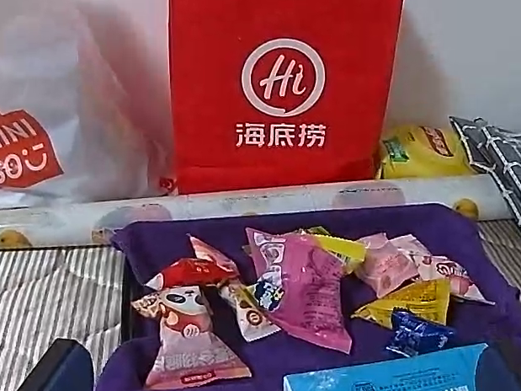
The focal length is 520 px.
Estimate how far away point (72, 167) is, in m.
0.484
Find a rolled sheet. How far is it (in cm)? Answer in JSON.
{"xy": [210, 209], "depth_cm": 51.0}
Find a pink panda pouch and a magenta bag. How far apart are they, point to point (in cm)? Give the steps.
Pink panda pouch: at (194, 335), depth ≈ 36.1 cm
Magenta bag: at (311, 293), depth ≈ 41.0 cm
Difference in the image plane ≈ 9.0 cm
Depth difference = 41.0 - 36.1 = 4.9 cm
Total distance = √(difference in the image plane² + depth difference²) = √(9.0² + 4.9²) = 10.2 cm
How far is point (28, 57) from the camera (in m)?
0.405
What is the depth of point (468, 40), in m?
0.635
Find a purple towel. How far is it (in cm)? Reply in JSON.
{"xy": [513, 318], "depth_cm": 40.7}
